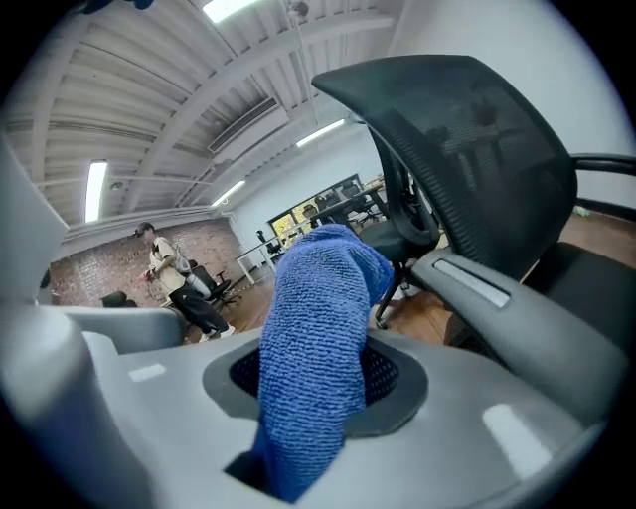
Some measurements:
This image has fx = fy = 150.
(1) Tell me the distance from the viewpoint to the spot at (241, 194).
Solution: 4.30 m
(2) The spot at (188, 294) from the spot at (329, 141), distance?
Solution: 4.60 m
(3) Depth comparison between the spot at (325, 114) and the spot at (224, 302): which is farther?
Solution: The spot at (325, 114)
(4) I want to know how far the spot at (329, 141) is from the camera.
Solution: 3.64 m
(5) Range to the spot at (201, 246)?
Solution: 3.71 m
